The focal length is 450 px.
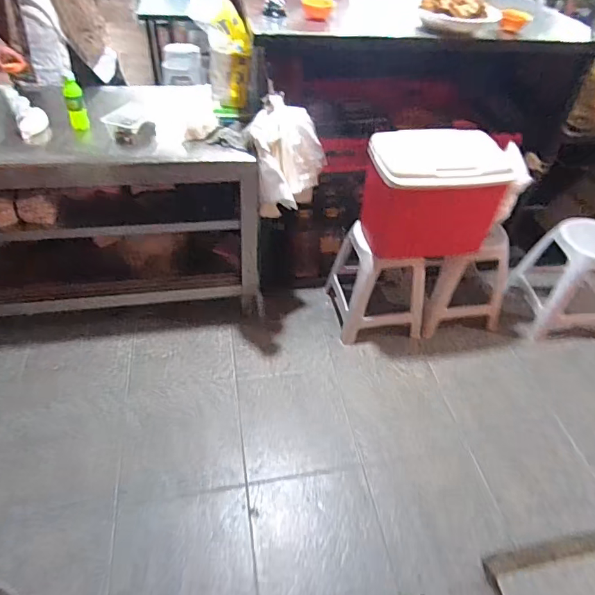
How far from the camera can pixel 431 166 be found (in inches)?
57.67

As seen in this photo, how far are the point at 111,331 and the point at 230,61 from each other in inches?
49.43

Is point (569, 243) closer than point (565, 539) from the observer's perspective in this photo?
No

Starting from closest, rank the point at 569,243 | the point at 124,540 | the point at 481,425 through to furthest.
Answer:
the point at 124,540 → the point at 481,425 → the point at 569,243

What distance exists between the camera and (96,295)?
205.4 centimetres

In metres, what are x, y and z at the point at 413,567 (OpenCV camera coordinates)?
(0.357, 0.825, 1.414)

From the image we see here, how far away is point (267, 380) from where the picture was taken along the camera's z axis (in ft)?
6.130

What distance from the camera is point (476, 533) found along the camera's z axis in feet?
4.945

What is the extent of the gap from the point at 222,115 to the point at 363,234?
714 mm

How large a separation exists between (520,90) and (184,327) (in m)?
1.871

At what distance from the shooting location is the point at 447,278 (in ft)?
6.260

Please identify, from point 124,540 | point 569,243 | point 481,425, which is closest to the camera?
point 124,540

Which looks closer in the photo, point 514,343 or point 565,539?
point 565,539

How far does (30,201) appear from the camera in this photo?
5.306ft

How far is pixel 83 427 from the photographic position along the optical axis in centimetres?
171.1

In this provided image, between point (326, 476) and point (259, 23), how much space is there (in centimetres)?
156.3

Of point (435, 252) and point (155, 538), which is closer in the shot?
point (155, 538)

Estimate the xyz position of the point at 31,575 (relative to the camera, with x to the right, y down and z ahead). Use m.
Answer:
(-0.782, 0.816, 1.394)

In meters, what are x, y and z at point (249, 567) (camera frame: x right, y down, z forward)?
(-0.144, 0.821, 1.421)

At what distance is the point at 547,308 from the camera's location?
2027 millimetres

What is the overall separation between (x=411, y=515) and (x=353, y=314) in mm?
788

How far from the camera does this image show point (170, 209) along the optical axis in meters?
1.981

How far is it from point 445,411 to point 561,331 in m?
0.795
